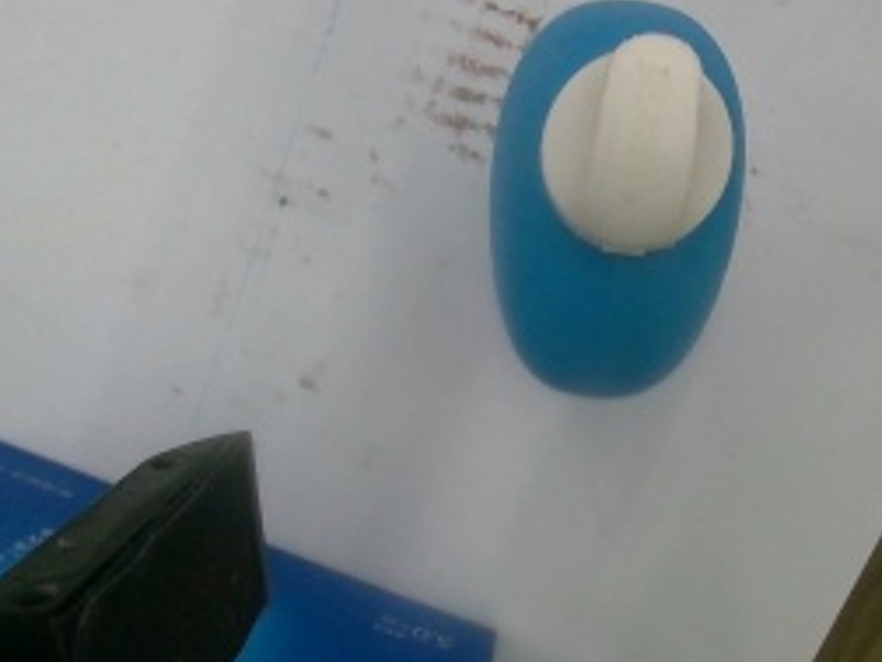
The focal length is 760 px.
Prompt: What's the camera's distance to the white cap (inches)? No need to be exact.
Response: roughly 5 inches

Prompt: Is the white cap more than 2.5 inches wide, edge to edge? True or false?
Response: false

